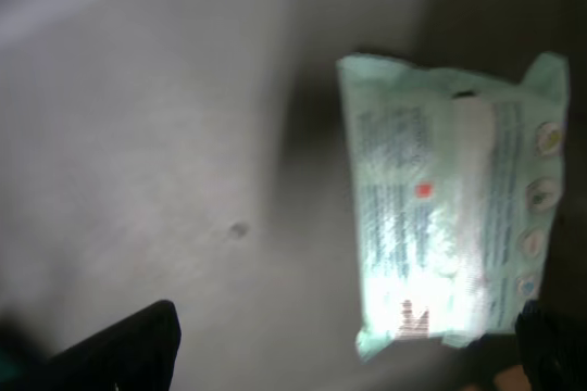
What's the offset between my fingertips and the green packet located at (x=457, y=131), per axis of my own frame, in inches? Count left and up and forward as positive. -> (-1.5, 1.6, 1.7)
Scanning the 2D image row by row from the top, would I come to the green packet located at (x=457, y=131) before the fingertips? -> yes
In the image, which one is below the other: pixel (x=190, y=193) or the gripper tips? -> the gripper tips
